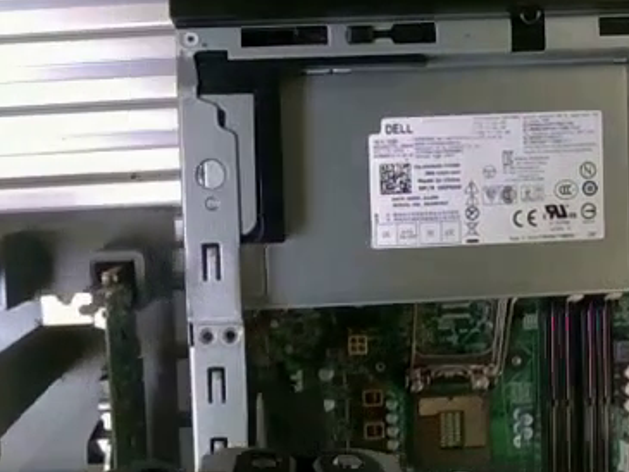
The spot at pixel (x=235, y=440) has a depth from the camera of 0.209m.
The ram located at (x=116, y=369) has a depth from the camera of 0.298m.
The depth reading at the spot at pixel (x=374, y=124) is 0.225m.
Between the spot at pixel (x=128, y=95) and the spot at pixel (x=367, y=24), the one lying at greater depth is the spot at pixel (x=128, y=95).
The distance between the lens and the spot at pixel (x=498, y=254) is 0.232m.
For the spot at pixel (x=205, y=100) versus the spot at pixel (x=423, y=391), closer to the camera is the spot at pixel (x=205, y=100).
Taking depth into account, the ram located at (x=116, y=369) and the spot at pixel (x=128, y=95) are 0.153m apart.
